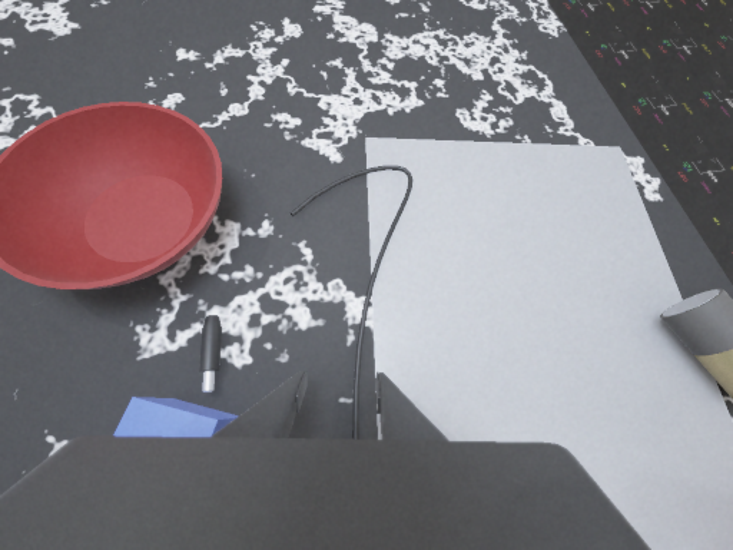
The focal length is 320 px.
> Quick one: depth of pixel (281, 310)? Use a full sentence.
The z-distance from the camera to pixel (281, 310) is 7.6 inches.
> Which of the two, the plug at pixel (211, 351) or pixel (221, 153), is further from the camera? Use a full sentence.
As for the plug at pixel (211, 351) and pixel (221, 153), the farther away is pixel (221, 153).
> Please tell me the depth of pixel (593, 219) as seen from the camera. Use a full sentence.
Pixel (593, 219) sits 9.3 inches from the camera.
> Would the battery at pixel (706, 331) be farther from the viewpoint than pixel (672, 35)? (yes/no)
no
